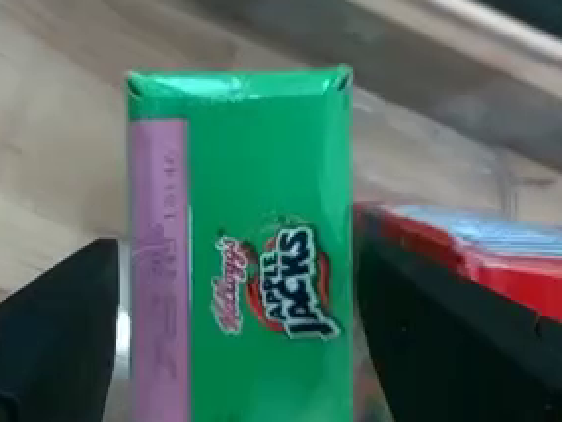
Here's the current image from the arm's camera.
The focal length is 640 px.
the spot at pixel <54, 135> vs the spot at pixel <478, 241> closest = The spot at pixel <478, 241>.
camera-to-spot at pixel <551, 70> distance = 24 cm.
the spot at pixel <551, 48> observed depth = 25 cm.
the spot at pixel <14, 200> camera depth = 23 cm.
the spot at pixel <32, 190> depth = 23 cm.
measured distance the spot at pixel <551, 70> to the spot at pixel <490, 46> = 2 cm.
the spot at pixel <490, 46> range from camera = 24 cm.
